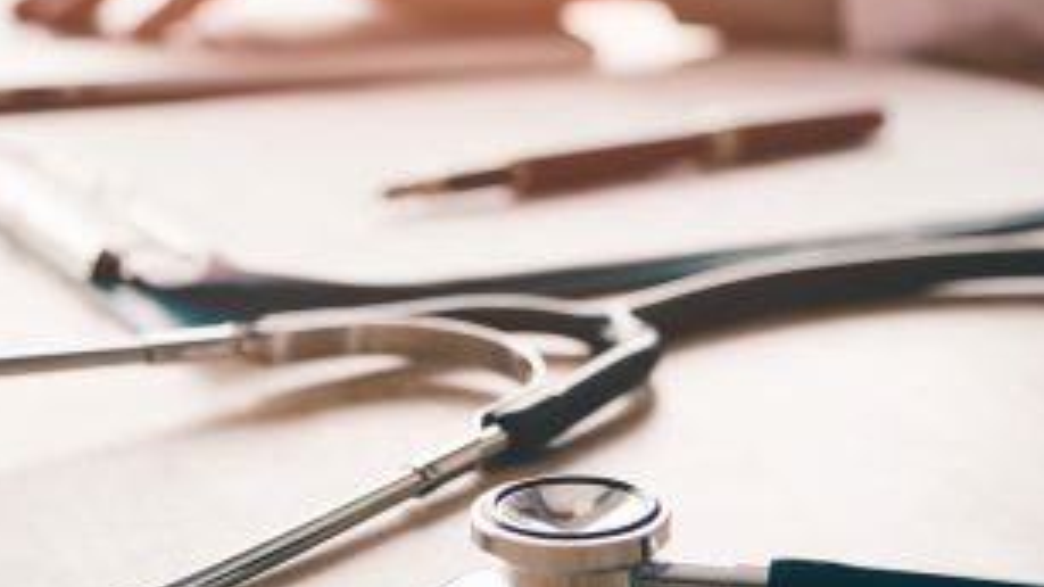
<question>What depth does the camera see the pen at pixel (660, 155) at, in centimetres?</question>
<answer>Roughly 80.7 cm</answer>
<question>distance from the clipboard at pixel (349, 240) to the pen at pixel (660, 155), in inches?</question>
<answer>Roughly 3.9 in</answer>
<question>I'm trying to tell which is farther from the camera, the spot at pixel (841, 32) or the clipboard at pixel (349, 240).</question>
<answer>The spot at pixel (841, 32)</answer>
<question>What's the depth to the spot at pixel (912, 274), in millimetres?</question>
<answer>Roughly 705 mm</answer>
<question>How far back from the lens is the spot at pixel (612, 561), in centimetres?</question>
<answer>Roughly 52.8 cm</answer>
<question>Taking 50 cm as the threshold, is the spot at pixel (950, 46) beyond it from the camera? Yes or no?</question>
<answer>Yes</answer>
